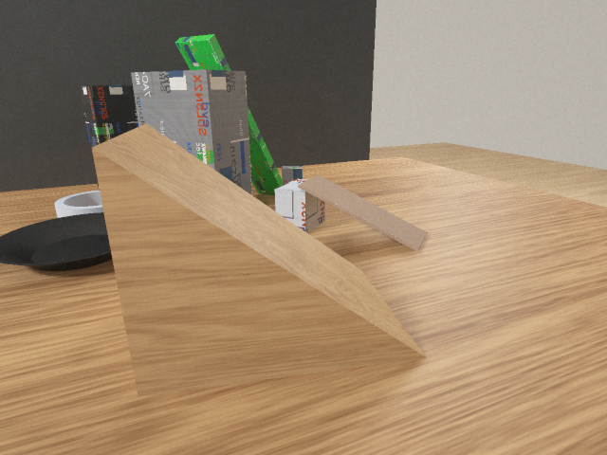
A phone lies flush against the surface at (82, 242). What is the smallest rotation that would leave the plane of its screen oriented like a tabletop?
0 degrees
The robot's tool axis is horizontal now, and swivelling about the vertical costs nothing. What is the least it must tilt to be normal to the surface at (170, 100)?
0 degrees
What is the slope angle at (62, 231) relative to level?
28 degrees
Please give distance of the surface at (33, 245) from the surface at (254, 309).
319 mm
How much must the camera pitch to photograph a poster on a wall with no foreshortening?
19 degrees
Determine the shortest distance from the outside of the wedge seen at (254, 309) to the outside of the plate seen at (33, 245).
66 mm
